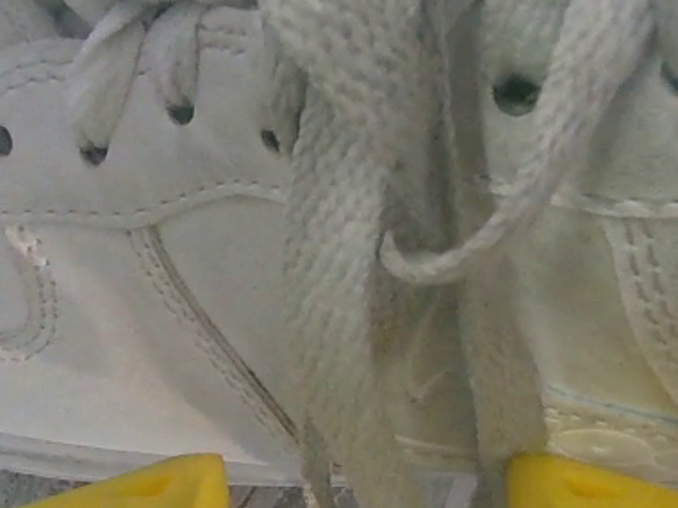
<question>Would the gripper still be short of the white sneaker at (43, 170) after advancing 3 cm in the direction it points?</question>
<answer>Nope</answer>
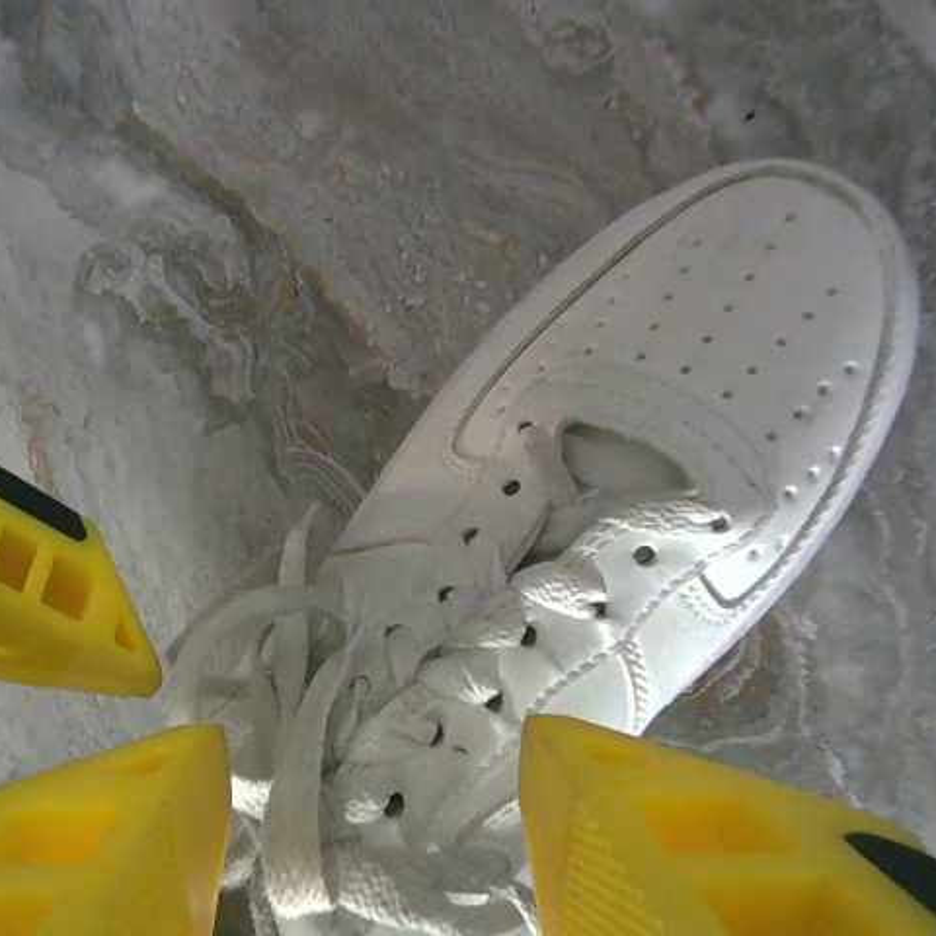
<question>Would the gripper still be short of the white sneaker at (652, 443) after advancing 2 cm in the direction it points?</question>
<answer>Yep</answer>
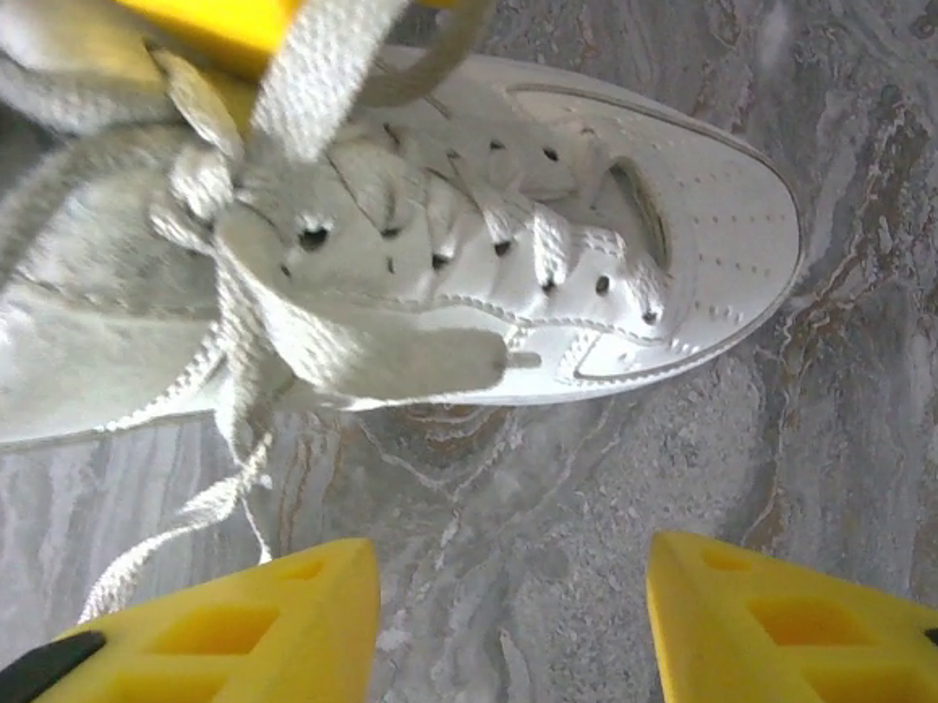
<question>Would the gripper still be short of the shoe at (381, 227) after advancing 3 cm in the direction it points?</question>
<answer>Nope</answer>
